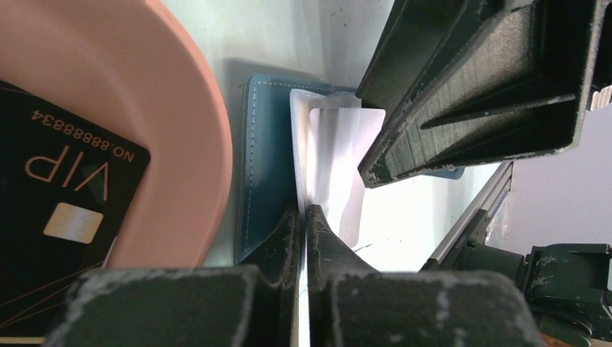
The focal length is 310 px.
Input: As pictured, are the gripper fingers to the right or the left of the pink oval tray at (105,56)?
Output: right
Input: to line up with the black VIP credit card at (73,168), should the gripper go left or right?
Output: left
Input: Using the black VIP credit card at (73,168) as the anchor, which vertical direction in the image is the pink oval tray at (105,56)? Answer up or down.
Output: up
